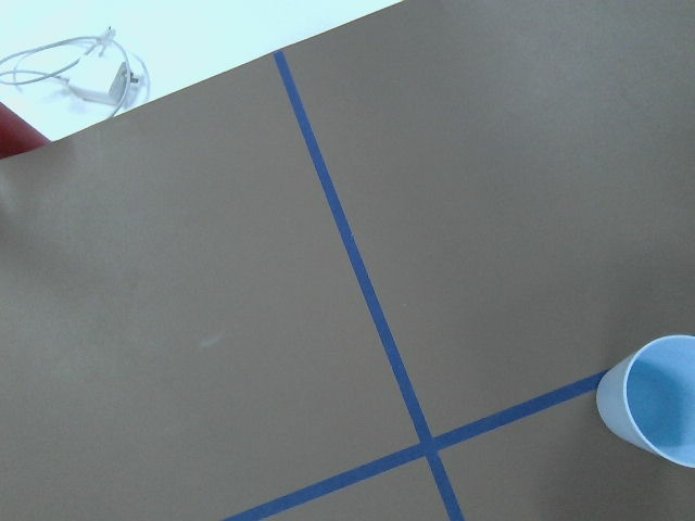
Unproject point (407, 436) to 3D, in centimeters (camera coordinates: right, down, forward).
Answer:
(4.7, 13.6, 39.2)

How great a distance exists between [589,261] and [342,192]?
0.215 meters

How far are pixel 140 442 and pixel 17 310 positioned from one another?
0.174 m

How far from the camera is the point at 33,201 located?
1.614 feet

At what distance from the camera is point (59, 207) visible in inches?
19.15

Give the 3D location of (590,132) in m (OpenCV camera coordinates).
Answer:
(0.213, -0.114, 0.441)

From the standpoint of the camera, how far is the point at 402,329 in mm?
415

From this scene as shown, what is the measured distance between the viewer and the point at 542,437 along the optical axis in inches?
14.98

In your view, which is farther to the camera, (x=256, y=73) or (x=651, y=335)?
(x=256, y=73)

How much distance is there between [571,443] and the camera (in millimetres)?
377

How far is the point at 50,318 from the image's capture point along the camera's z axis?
0.456m

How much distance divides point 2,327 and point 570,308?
49.8 cm

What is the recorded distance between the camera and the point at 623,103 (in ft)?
1.459

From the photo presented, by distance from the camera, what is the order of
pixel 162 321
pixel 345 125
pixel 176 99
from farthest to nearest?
pixel 176 99
pixel 345 125
pixel 162 321

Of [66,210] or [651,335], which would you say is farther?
[66,210]

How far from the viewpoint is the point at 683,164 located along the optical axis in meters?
0.423

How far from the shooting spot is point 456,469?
0.382 metres

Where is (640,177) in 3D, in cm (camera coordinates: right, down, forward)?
(24.7, -7.2, 42.5)

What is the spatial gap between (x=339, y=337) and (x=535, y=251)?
17.8cm

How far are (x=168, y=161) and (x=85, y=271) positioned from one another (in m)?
0.129

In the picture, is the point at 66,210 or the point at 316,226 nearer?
the point at 316,226

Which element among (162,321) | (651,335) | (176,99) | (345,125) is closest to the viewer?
(651,335)

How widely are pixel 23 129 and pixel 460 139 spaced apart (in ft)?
1.460
